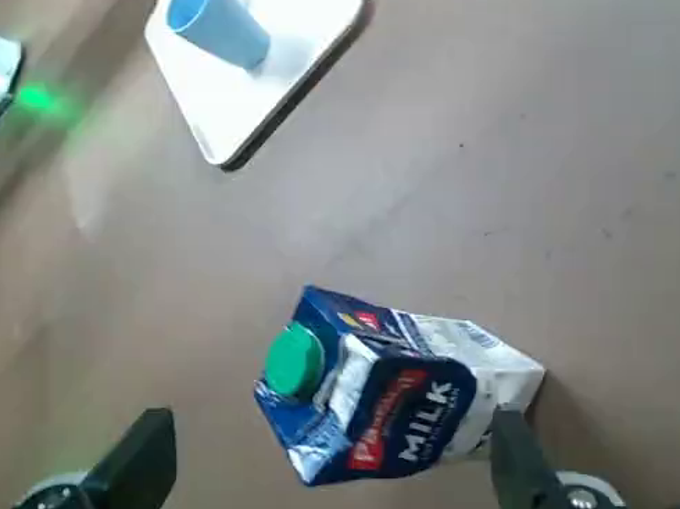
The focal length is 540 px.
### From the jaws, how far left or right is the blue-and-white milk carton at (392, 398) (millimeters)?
Around 20 millimeters to the right.

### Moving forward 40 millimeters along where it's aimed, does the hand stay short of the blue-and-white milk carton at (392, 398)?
yep

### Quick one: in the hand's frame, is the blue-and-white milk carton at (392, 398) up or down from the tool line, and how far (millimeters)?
It's 33 millimeters down.

